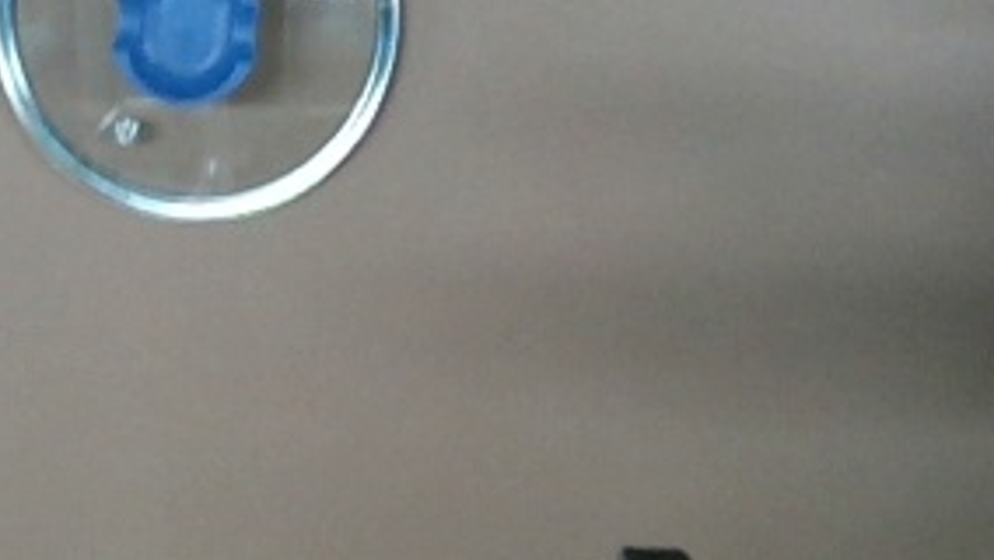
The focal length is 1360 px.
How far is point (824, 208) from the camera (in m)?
0.590
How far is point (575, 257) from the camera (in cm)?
59.4
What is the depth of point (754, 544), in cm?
61.3
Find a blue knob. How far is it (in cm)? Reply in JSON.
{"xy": [190, 1], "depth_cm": 52.5}
